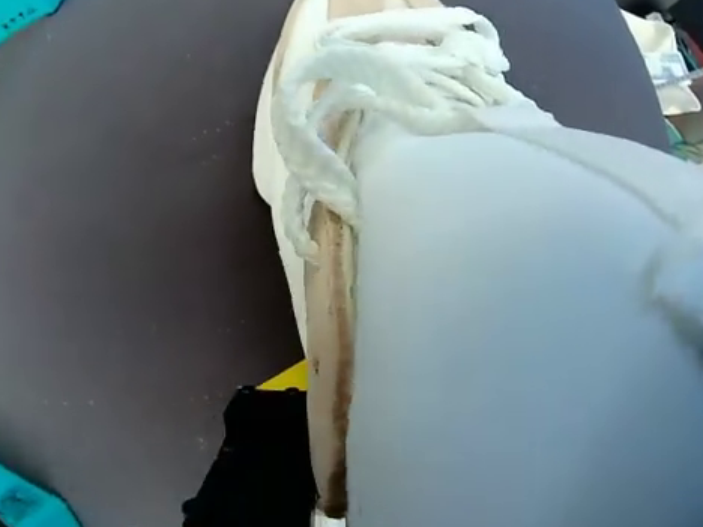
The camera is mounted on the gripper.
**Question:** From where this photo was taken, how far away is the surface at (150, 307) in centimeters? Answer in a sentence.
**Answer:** The photo places the surface at (150, 307) at a depth of 13.7 centimetres.

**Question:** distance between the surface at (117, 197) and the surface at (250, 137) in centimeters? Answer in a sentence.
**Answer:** The actual distance between the surface at (117, 197) and the surface at (250, 137) is close to 7.9 centimetres.

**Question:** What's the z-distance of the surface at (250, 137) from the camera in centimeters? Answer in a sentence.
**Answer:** The camera is separated from the surface at (250, 137) by 14.3 centimetres.

